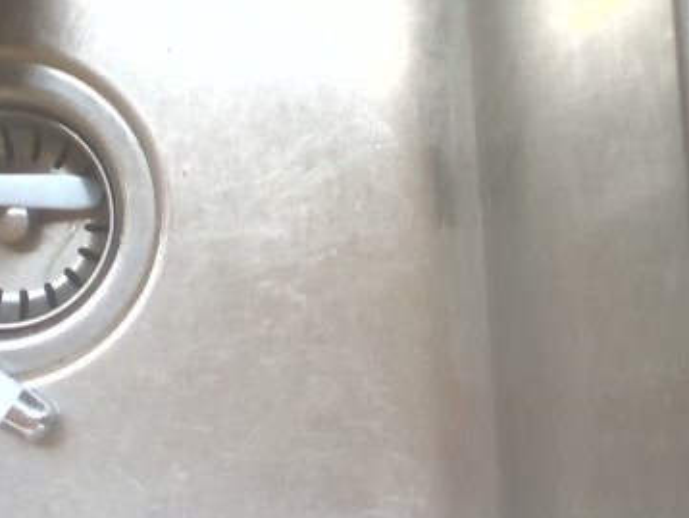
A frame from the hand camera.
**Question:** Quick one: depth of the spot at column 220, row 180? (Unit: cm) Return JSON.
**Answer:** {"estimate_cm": 39.9}

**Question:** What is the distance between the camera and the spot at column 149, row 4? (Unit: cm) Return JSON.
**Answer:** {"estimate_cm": 39.7}

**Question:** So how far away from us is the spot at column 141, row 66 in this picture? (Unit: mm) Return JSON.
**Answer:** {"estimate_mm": 397}

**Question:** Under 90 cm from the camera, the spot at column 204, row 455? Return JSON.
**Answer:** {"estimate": true}

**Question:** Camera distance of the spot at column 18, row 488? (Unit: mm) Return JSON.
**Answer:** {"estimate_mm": 395}

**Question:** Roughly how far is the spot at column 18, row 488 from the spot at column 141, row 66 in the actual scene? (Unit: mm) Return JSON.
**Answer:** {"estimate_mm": 149}

